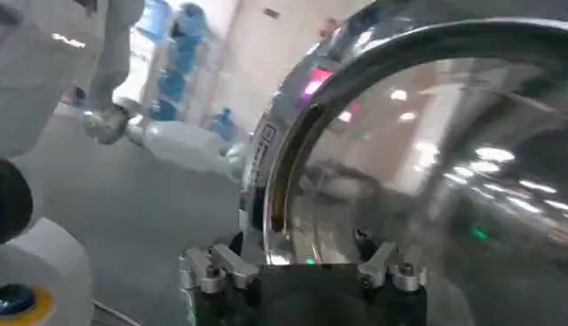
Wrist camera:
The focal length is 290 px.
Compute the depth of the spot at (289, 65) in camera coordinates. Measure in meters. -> 3.25 metres
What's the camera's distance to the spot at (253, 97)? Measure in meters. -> 3.24 metres
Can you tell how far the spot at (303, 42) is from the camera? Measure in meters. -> 3.22 metres
